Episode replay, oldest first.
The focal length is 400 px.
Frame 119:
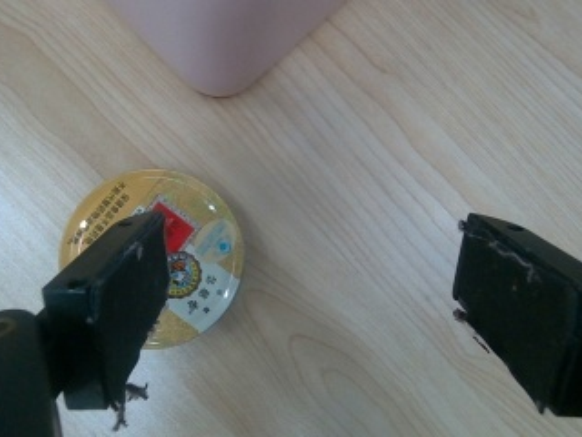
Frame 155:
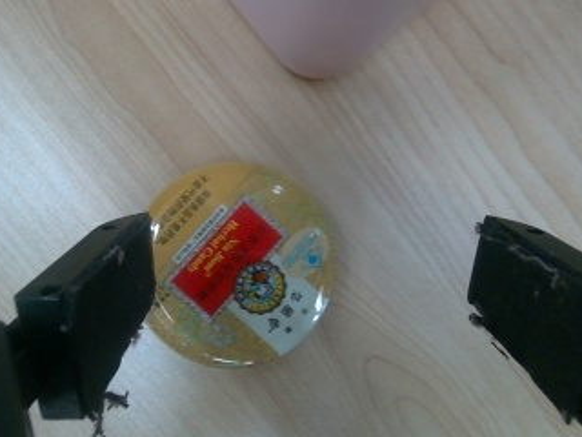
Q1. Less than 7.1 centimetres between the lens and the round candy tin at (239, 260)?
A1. no

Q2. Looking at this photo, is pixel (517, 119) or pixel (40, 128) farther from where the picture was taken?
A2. pixel (517, 119)

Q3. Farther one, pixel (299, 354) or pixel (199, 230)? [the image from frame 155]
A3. pixel (299, 354)

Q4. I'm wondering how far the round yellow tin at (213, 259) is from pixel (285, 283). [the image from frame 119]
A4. 4.1 centimetres

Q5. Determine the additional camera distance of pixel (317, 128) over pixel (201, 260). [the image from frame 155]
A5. 3.1 centimetres

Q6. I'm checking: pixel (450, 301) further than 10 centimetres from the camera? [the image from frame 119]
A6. yes

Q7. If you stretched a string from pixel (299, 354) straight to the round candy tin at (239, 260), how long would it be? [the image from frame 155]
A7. 5.2 centimetres

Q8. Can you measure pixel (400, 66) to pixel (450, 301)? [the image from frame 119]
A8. 12.3 centimetres

